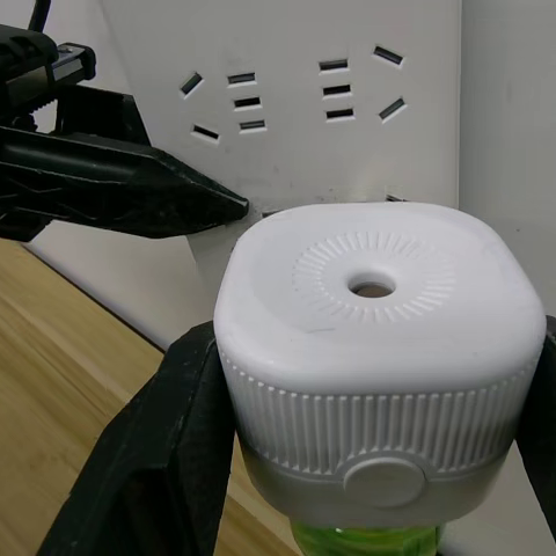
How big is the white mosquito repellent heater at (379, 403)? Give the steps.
Actual size ≈ 6.5 cm
Endpoints: (379, 203), (379, 527)
Size in the image = 527 - 203 = 324 px
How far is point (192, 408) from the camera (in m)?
0.067
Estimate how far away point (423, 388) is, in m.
0.064
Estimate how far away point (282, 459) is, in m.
0.073
